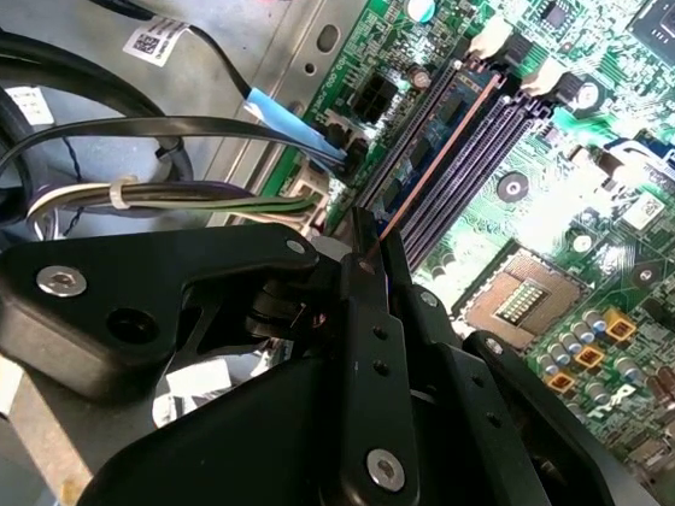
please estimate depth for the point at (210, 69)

6.7 in

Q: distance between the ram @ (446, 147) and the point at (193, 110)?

3.7 in

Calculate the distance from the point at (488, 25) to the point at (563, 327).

5.4 in

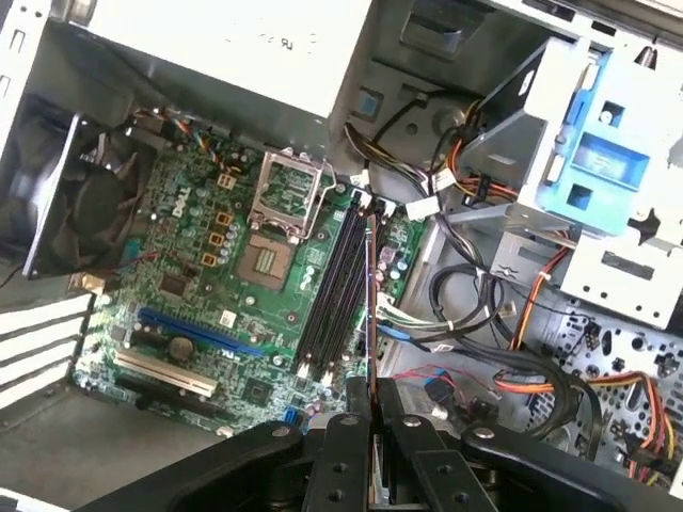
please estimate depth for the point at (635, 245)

8.6 in

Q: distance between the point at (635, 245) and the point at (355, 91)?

8.6 in

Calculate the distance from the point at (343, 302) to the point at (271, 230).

3.4 in

